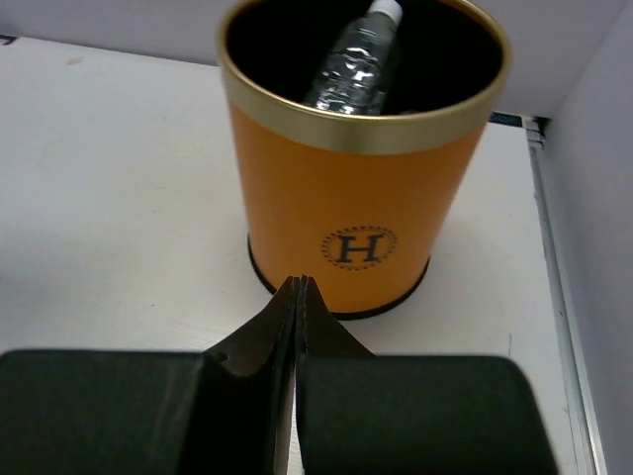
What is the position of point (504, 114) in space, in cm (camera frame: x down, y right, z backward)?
(-22.7, 33.1, -67.5)

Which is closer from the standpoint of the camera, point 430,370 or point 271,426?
point 430,370

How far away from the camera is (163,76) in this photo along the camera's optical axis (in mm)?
702

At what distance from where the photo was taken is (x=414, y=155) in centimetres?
25.4

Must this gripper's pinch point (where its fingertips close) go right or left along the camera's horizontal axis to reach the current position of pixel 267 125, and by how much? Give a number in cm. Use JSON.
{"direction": "left", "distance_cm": 2.6}

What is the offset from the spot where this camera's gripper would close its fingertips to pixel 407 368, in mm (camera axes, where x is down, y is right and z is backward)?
(-6, 14, 116)

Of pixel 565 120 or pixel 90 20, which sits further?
pixel 90 20

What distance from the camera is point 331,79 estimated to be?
0.325 meters

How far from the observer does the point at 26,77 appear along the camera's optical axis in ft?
2.259

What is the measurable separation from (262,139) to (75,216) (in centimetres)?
37.1

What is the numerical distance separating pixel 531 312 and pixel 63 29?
0.944 m

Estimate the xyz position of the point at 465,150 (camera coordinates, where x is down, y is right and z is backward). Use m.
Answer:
(-0.068, 0.109, -0.283)

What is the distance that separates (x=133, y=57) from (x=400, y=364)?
870mm

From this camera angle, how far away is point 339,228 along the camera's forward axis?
311mm

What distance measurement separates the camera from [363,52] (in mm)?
333

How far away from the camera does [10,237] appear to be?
48.5 centimetres

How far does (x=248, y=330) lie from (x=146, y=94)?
698mm

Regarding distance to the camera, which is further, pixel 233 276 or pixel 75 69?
pixel 75 69

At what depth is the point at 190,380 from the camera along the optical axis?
0.033 meters

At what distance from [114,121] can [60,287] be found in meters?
0.308

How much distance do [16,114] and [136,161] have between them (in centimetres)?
25.0

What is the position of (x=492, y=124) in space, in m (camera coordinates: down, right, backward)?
(-0.203, 0.298, -0.654)

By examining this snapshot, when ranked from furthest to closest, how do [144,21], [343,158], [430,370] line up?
[144,21]
[343,158]
[430,370]

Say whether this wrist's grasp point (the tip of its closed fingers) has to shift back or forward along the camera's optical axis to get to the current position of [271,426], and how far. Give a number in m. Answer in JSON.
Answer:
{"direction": "back", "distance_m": 0.089}

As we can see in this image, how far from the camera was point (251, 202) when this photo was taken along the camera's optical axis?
1.173 feet

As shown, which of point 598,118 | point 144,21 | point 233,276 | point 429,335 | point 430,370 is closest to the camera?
point 430,370

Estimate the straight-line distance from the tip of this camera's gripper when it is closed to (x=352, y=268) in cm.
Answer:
21.1
